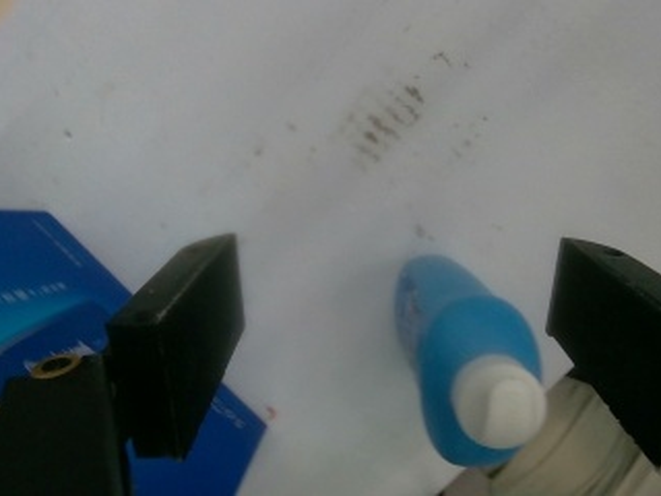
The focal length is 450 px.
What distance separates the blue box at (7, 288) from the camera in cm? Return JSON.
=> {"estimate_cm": 26.4}
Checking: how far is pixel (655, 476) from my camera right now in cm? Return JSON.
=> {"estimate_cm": 43.0}
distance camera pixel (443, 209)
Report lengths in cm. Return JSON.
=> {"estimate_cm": 34.1}
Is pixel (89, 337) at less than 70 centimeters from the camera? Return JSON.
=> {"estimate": true}
